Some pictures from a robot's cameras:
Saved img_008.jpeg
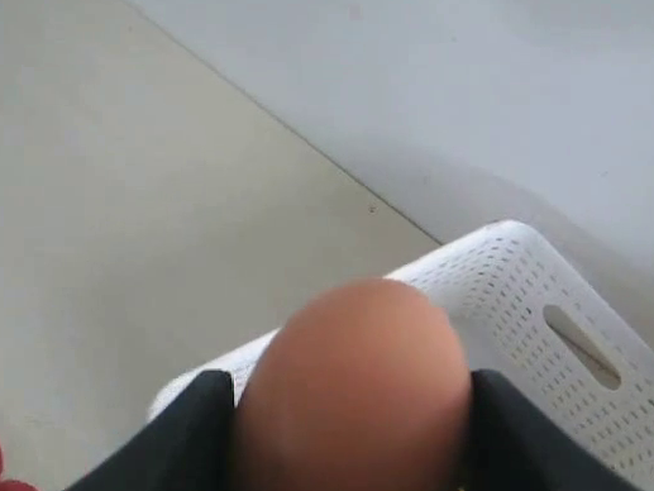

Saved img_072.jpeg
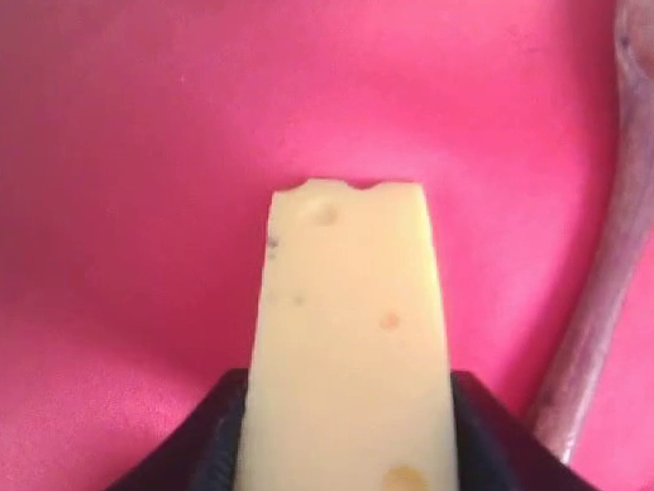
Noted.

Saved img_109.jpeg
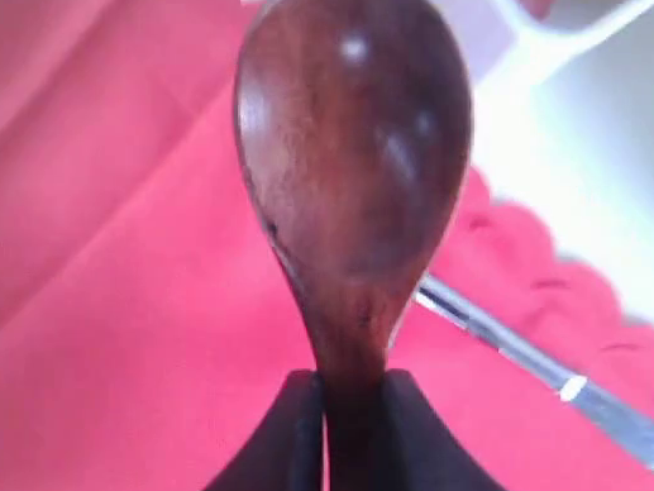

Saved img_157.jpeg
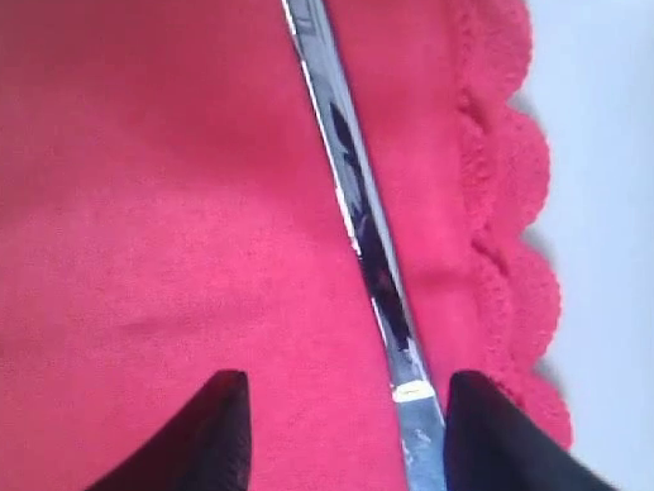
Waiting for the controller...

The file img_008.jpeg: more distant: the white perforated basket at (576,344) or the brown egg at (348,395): white perforated basket
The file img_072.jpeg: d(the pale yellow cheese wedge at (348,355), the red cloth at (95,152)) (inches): 3.1
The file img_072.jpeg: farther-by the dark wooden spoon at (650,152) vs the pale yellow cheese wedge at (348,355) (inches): 0.9
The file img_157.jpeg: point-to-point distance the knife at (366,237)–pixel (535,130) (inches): 2.1
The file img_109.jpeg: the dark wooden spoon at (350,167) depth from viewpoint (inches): 3.7
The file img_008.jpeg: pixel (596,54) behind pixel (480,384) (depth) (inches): 6.8
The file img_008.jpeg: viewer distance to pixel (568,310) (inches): 12.7
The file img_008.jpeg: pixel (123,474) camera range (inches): 3.2
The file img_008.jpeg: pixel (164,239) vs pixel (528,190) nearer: pixel (528,190)
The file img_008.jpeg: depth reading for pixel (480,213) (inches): 15.3
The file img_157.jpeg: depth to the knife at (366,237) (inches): 6.4
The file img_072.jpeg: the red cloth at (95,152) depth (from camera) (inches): 5.7
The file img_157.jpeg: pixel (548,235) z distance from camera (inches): 6.7
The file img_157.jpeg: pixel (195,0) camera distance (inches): 6.0
